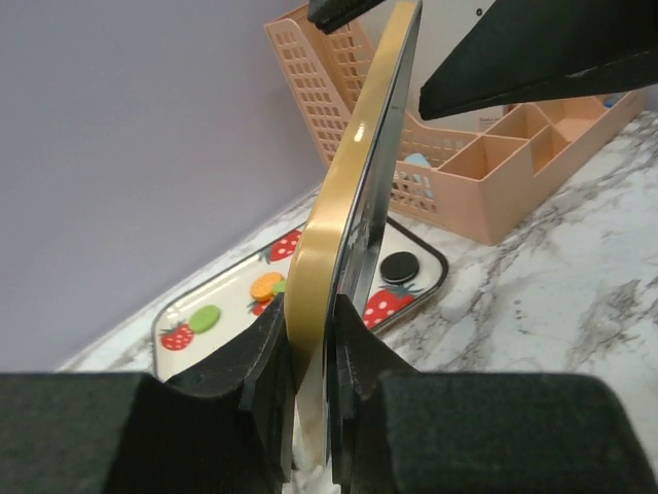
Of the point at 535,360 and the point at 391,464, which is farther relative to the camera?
the point at 535,360

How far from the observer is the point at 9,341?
0.56m

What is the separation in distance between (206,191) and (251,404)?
2.035 feet

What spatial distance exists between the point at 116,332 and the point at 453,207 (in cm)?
52.9

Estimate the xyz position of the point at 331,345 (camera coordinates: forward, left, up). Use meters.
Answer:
(0.105, 0.000, -0.024)

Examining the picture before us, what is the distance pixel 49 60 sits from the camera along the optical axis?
0.48 m

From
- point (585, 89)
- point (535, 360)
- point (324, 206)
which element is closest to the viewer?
point (324, 206)

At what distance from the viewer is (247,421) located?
0.06 m

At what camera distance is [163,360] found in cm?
50.3

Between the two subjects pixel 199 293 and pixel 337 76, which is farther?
pixel 337 76

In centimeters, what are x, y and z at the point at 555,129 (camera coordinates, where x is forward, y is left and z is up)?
(48.4, -27.1, 14.9)

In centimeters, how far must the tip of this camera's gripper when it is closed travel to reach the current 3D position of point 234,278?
46.8

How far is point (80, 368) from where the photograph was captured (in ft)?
1.90

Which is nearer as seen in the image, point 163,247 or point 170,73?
point 170,73

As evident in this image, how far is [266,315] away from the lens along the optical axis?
11.7cm

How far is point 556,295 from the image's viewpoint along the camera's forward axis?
37.3 cm

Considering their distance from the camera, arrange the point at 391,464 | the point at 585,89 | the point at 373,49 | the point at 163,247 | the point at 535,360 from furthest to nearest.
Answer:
the point at 163,247
the point at 373,49
the point at 535,360
the point at 585,89
the point at 391,464

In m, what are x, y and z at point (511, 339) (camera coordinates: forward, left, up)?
(0.357, -0.159, -0.077)

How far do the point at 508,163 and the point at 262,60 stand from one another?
1.330ft

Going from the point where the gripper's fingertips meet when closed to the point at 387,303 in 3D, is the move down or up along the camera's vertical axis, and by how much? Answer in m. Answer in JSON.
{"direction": "down", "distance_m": 0.037}

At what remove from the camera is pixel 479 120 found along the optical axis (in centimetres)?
52.7

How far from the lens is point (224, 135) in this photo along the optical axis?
62.4cm

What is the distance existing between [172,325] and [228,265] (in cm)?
13.3

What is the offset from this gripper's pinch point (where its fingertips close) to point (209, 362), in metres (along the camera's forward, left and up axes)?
(-0.065, 0.019, -0.004)

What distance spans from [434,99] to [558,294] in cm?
29.9

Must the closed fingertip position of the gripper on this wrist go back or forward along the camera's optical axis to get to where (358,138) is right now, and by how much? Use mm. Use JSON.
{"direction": "back", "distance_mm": 35}

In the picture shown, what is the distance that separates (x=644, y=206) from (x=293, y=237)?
433 mm
